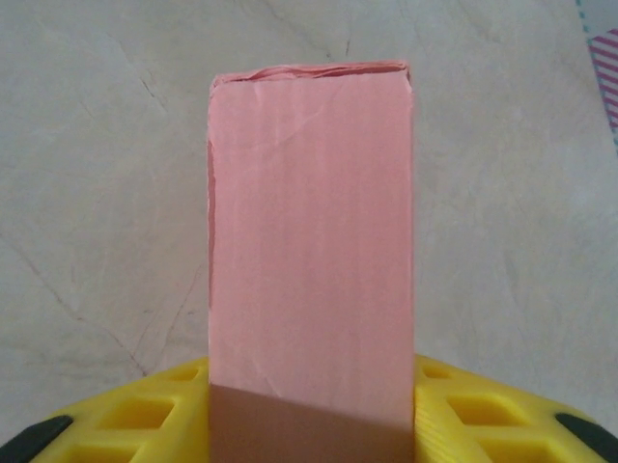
Which is nearest the camera out of the surface at 516,258 and the surface at 309,75?

surface at 309,75

Which is nearest the camera out of the surface at 67,250 and the surface at 248,145?

surface at 248,145

Which is nearest the camera out of the surface at 104,157 and the surface at 485,116?

surface at 104,157

Now find how far the surface at 104,157 is from the surface at 248,145. Use mm. Leave out the unit.

114

How much distance separates the camera from the surface at 490,112 in mm? Leave out the unit.

271

